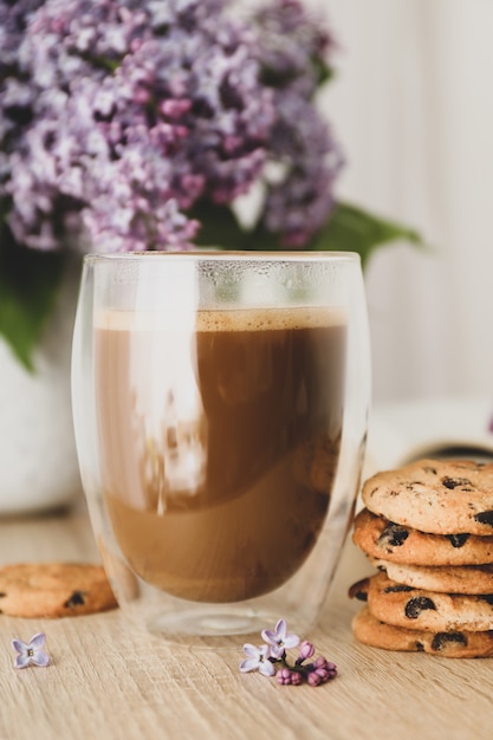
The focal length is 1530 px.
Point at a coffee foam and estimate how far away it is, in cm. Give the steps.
Location: (222, 318)
Opposite edges: (95, 323), (345, 316)
Size in the image = √((345 − 95)² + (323 − 316)²) = 250 px
Actual size ≈ 7.3 cm
Depth = focal length × actual size / size in the image = 1530 × 7.3 / 250 = 44.7 cm
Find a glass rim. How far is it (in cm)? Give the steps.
Location: (226, 255)
Opposite edges: (84, 255), (358, 255)
Size in the image = 358 − 84 = 274 px
Actual size ≈ 8.0 cm
Depth = focal length × actual size / size in the image = 1530 × 8.0 / 274 = 44.7 cm
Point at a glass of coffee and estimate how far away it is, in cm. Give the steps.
Location: (221, 432)
Opposite edges: (218, 634), (221, 254)
Size in the image = √((221 − 218)² + (634 − 254)²) = 380 px
Actual size ≈ 11.3 cm
Depth = focal length × actual size / size in the image = 1530 × 11.3 / 380 = 45.5 cm
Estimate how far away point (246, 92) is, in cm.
52.7
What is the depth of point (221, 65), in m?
0.521
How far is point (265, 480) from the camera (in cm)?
45.5
